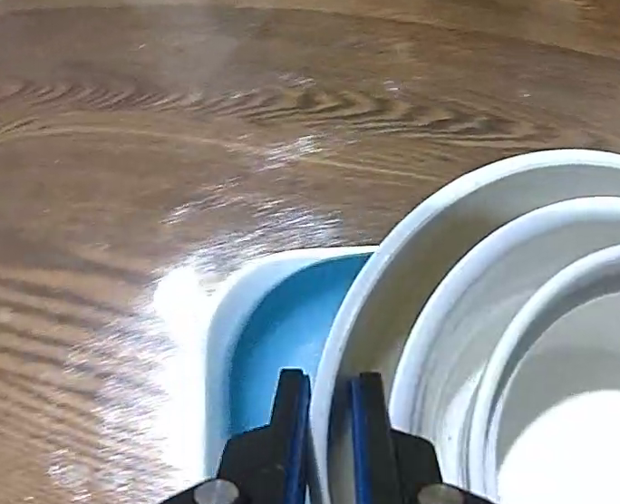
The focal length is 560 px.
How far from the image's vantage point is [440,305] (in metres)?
0.116

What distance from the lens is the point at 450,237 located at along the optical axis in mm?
125

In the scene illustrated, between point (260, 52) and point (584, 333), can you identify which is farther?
point (260, 52)

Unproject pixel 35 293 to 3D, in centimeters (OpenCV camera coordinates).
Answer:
(-13.4, 2.0, 24.7)

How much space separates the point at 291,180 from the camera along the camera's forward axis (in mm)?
274

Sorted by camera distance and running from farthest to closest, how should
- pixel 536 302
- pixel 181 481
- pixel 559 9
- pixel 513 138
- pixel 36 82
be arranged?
pixel 559 9, pixel 36 82, pixel 513 138, pixel 181 481, pixel 536 302

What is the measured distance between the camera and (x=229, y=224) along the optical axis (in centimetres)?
26.3

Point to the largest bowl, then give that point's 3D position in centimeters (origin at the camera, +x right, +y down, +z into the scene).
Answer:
[533,191], at (5.5, -1.5, 12.8)

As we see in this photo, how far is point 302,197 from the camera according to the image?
0.269 metres

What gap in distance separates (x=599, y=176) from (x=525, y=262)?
1.29 inches

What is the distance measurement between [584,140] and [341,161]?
14.1 cm

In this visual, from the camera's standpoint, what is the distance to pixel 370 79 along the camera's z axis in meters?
0.309

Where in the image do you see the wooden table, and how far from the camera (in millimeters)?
(161, 92), 309 millimeters

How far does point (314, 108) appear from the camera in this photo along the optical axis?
29.8cm

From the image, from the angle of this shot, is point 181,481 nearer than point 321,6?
Yes

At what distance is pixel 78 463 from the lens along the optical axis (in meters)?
0.208

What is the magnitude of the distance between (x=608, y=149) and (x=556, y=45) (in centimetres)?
9.1

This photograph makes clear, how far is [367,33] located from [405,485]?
0.996 feet

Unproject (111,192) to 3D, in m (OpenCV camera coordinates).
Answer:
(-0.103, -0.030, 0.275)
